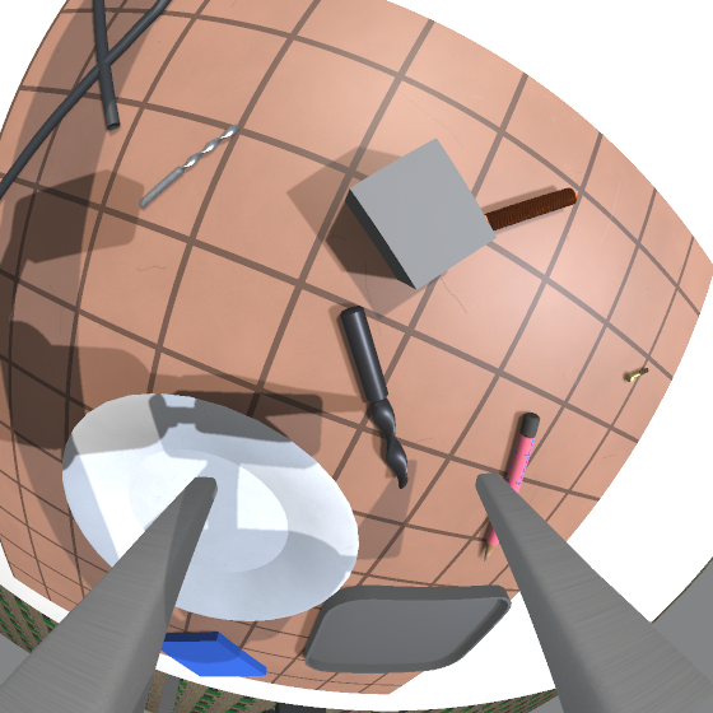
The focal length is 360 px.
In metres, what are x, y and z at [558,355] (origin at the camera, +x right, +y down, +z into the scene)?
(0.097, 0.000, 0.153)

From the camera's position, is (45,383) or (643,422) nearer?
(45,383)

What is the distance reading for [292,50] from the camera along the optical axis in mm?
103

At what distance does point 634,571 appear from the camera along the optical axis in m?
0.243

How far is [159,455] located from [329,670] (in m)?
0.237

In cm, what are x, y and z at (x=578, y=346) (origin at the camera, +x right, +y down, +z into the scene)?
(11.0, -0.5, 15.3)

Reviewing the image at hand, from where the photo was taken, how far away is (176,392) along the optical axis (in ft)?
0.470

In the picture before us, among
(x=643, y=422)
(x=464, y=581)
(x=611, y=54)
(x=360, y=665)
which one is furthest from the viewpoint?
(x=360, y=665)

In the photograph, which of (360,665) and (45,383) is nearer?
(45,383)

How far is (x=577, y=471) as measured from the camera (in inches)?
7.05

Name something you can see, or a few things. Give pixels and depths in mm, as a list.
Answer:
- tray (401,627): 209 mm
- block (420,214): 100 mm
- pen (517,466): 162 mm
- plate (254,521): 163 mm
- bolt (531,208): 122 mm

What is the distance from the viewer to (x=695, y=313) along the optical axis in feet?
0.508

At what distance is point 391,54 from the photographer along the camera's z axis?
4.21 inches

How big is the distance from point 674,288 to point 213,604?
1.107 ft

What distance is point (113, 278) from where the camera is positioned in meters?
0.125

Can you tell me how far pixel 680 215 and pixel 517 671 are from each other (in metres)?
0.507

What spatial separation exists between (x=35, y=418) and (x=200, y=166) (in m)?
0.164

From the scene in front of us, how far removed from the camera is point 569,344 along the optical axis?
5.99 inches
